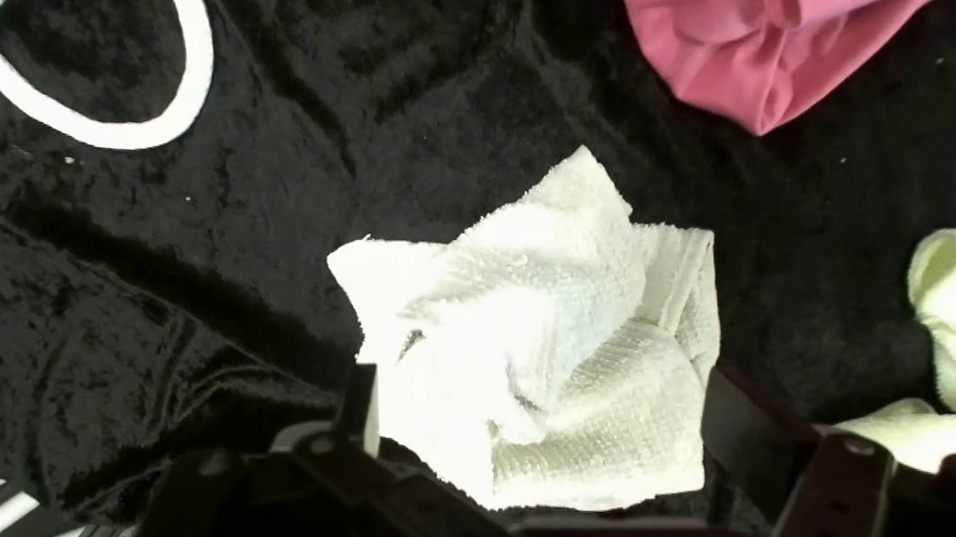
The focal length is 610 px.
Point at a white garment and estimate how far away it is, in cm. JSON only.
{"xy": [538, 322], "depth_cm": 25.8}
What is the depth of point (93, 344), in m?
0.376
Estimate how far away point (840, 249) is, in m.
0.299
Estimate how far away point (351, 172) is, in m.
0.330
